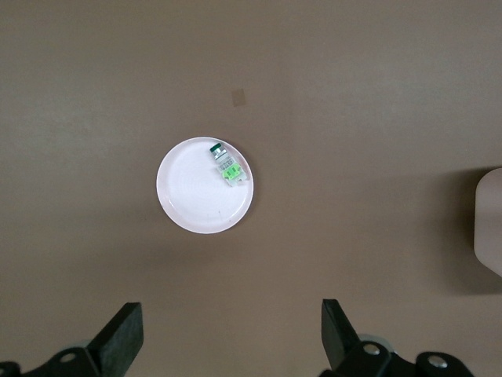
The gap between the jaw tips and the plate near (x=198, y=199) is about 44.4 cm.
